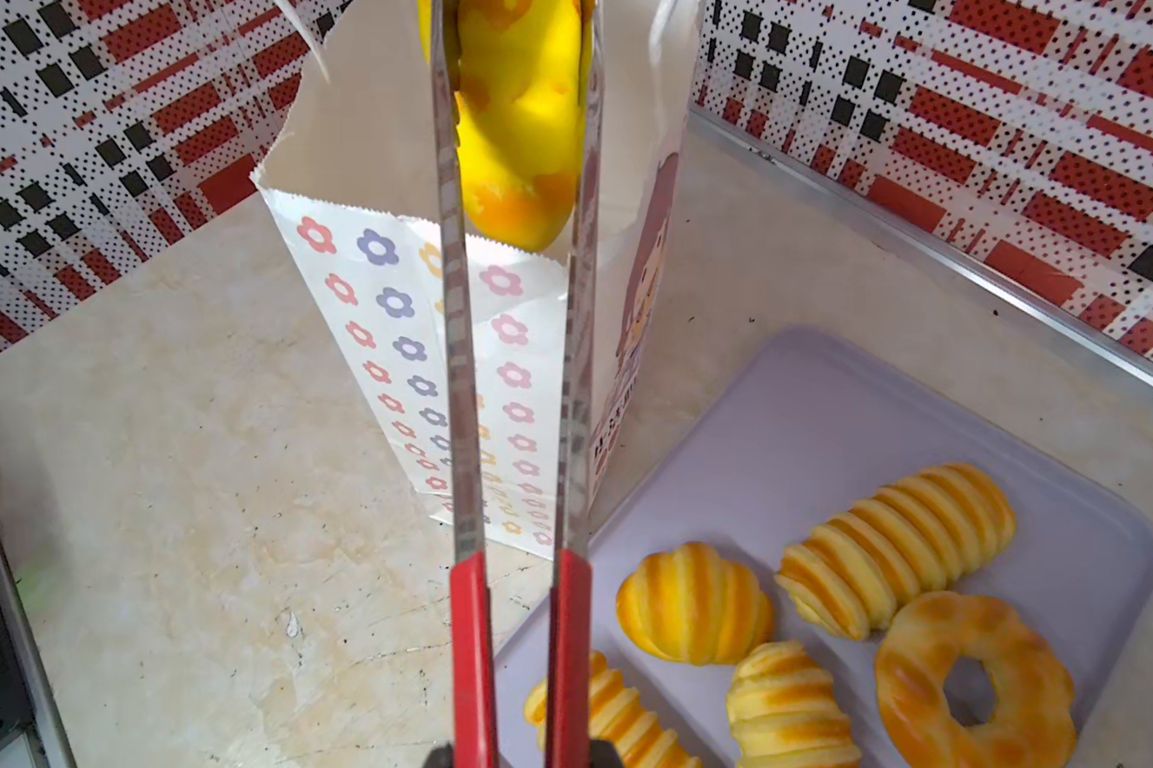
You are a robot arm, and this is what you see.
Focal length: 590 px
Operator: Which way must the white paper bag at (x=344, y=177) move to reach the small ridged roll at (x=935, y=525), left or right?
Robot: Right.
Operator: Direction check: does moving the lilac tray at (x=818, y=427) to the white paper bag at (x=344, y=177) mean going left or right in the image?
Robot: Left.
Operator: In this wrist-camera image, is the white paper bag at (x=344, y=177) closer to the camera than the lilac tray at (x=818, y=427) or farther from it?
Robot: Closer.
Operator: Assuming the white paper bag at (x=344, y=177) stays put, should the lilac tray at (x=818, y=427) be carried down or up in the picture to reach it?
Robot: Up.
